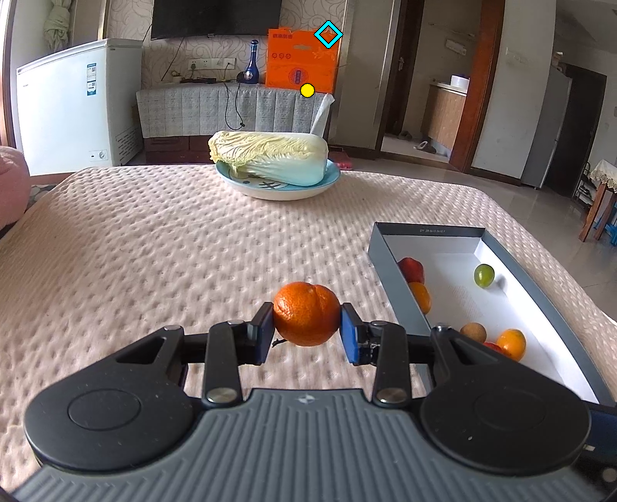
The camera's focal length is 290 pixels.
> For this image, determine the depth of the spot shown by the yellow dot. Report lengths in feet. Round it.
About 5 feet.
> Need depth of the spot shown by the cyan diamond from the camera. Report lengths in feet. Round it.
That's 4 feet.
